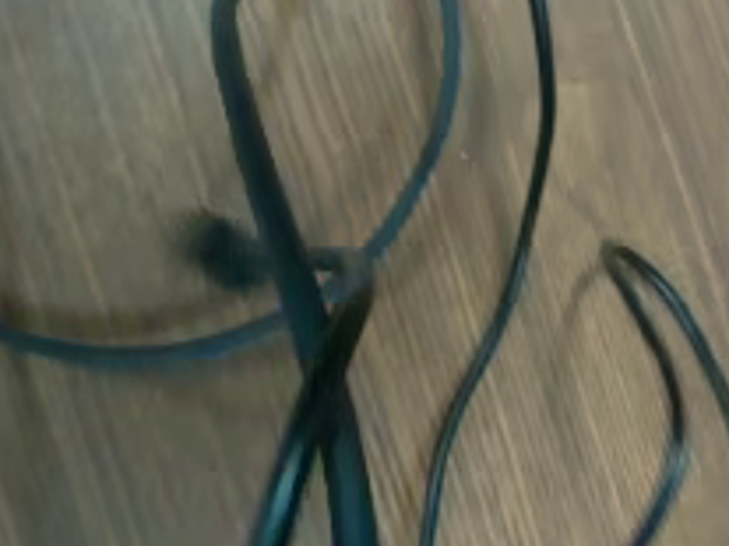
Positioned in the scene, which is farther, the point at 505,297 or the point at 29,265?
the point at 505,297

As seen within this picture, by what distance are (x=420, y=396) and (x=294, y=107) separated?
7.7cm

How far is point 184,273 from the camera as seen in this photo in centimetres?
26.7

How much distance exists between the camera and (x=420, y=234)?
284 mm

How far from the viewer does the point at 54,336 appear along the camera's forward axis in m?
0.26

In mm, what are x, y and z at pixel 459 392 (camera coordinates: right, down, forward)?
(24, 29, 287)

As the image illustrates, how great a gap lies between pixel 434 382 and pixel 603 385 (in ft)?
0.15

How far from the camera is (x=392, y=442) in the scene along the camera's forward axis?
28.3 cm

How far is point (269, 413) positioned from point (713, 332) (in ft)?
0.41

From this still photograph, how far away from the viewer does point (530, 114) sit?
0.958 ft

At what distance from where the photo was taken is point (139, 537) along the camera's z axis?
0.27 metres

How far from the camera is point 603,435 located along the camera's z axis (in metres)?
0.30

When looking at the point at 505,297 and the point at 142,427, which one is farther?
the point at 505,297

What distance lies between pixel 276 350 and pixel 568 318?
0.253 ft

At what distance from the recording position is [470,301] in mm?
288

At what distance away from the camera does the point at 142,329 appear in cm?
26.4

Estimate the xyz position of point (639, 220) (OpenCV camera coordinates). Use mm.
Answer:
(73, -14, 302)

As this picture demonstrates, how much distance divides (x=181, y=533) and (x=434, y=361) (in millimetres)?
73

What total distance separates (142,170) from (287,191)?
0.03m

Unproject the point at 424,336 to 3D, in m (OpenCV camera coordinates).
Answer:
(0.015, 0.015, 0.285)

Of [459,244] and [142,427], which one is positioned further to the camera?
[459,244]
